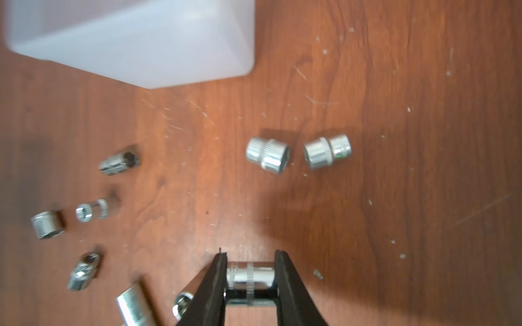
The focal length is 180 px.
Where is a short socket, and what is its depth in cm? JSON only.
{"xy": [267, 153], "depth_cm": 10.6}
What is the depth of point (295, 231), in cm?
11.7
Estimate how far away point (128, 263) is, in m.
0.159
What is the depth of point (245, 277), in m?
0.075
